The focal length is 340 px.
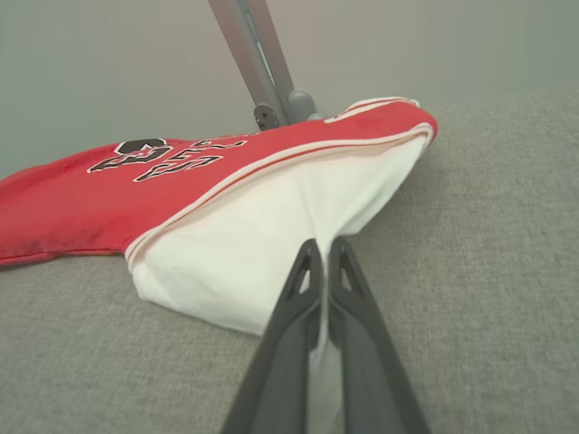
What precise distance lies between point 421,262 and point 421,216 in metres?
0.028

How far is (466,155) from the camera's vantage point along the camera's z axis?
0.619 feet

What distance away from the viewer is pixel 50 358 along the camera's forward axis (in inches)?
6.64

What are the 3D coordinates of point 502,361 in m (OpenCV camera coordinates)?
(0.072, 0.050, 0.112)

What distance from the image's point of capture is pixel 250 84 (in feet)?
1.844

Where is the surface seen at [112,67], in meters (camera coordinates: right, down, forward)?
(-0.289, -0.245, 0.575)

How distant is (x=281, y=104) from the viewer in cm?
58.4

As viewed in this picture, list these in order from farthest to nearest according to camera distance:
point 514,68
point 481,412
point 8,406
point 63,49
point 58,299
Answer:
point 63,49 > point 514,68 > point 58,299 > point 8,406 > point 481,412

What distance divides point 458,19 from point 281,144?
403 mm

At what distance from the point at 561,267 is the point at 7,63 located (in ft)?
2.679

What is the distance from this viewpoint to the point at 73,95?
63.3 centimetres

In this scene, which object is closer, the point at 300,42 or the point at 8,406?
the point at 8,406

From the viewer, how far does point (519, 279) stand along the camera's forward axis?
0.130 metres

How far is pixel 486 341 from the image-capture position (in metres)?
0.118

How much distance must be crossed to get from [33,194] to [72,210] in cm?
6.6

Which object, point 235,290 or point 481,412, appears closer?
point 481,412

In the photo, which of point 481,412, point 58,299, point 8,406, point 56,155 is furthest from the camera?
point 56,155

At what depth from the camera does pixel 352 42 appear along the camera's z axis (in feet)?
1.587

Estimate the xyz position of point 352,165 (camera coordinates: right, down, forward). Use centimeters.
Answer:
(2.8, -2.3, 15.1)

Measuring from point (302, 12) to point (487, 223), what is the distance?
430mm

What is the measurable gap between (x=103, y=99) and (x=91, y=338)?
0.580m

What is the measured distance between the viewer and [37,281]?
213 mm

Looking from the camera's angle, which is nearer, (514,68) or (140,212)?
(140,212)
